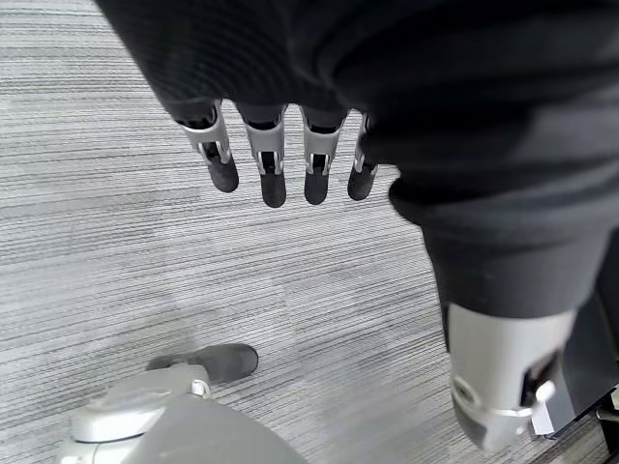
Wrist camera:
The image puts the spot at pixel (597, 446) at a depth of 72 centimeters.
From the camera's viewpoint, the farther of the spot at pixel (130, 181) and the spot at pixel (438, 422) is the spot at pixel (438, 422).
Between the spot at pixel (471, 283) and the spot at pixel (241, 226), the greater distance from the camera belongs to the spot at pixel (241, 226).
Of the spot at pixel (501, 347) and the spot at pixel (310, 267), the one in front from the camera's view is the spot at pixel (501, 347).
